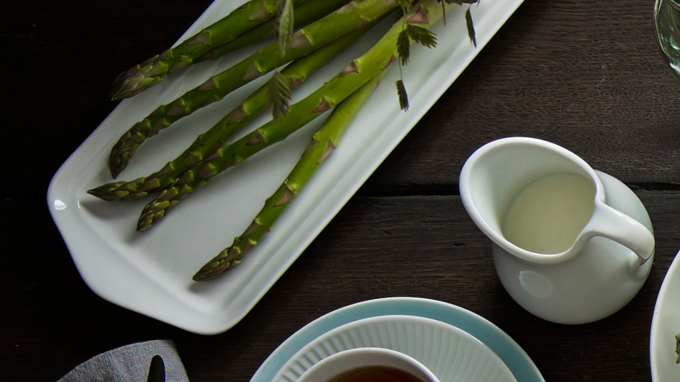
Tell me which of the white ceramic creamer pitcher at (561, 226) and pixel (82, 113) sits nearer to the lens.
white ceramic creamer pitcher at (561, 226)
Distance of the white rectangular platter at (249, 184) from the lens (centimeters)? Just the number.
72.4
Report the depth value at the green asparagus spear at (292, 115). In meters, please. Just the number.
0.708
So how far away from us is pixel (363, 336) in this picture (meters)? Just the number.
0.664
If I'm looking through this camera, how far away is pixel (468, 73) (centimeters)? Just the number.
71.9
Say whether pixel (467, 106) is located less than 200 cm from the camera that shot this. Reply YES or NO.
YES.
